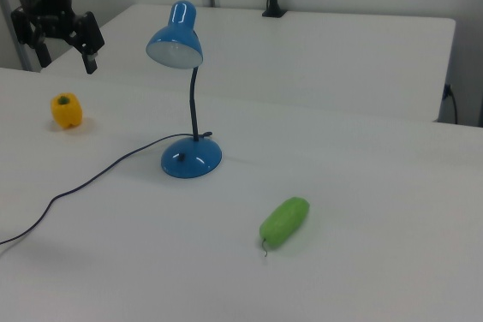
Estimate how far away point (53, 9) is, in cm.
77.7
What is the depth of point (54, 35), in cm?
82.8
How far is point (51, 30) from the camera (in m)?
0.823
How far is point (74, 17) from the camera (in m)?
0.799
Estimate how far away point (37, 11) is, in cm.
77.4
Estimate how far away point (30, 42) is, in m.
0.865
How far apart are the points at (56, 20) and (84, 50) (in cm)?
6.1
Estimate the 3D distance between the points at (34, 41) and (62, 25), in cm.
7.7
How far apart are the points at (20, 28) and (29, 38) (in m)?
0.025
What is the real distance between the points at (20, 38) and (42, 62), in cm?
5.0
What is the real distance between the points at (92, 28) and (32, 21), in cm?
10.3
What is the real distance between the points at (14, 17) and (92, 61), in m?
0.141
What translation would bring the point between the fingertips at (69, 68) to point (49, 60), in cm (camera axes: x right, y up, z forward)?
-4.0, 1.5, 1.5
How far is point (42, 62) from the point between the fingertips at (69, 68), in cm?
4.7
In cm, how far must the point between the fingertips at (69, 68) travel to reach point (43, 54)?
5.0
